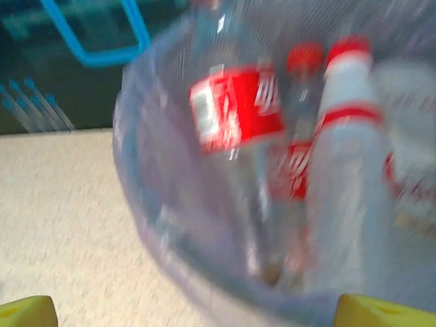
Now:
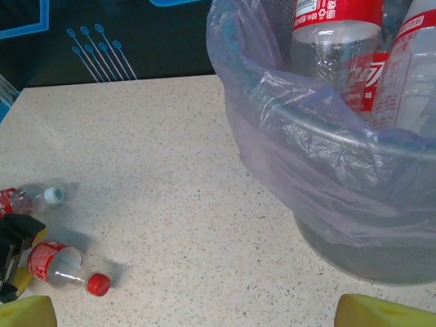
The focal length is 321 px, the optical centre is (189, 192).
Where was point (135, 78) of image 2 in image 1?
[73, 128]
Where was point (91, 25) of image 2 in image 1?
[20, 79]
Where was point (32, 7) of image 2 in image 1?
out of view
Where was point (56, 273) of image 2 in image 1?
out of view
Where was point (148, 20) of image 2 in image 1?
[80, 76]
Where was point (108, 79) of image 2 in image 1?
[44, 130]
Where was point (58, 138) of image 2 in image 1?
out of view
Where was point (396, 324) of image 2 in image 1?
on the gripper
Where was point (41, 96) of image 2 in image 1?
out of view
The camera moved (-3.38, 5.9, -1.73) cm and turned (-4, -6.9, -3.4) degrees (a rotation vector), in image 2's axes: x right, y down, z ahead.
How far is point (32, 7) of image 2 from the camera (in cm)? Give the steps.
Match in image 1: out of view, so can't triangulate
Depth by eye ≈ 61.2 cm
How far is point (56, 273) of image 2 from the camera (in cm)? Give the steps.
Match in image 1: out of view, so can't triangulate
Depth by eye ≈ 45.2 cm
